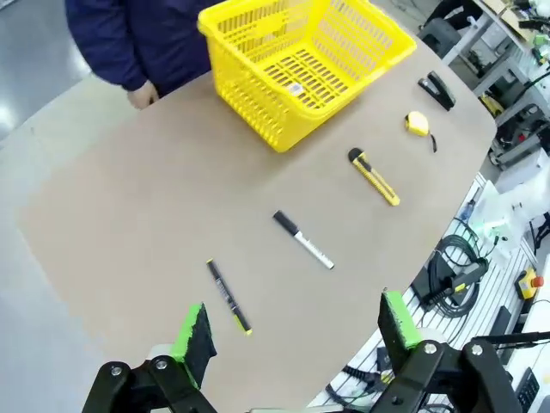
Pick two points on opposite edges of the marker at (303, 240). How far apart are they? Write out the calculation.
True size: about 13.8 cm
Endpoints: (275, 212), (331, 268)
Size in the image = sqrt((331 - 275)^2 + (268 - 212)^2) = 79 px
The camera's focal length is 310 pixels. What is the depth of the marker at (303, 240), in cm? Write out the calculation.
Distance = focal length * true size / size in the image = 310 * 13.8 / 79 = 54.2 cm
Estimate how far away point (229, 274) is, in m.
0.493
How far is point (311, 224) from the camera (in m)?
0.552
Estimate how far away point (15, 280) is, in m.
1.093
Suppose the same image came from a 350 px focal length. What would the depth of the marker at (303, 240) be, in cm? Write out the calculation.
Distance = focal length * true size / size in the image = 350 * 13.8 / 79 = 61.1 cm
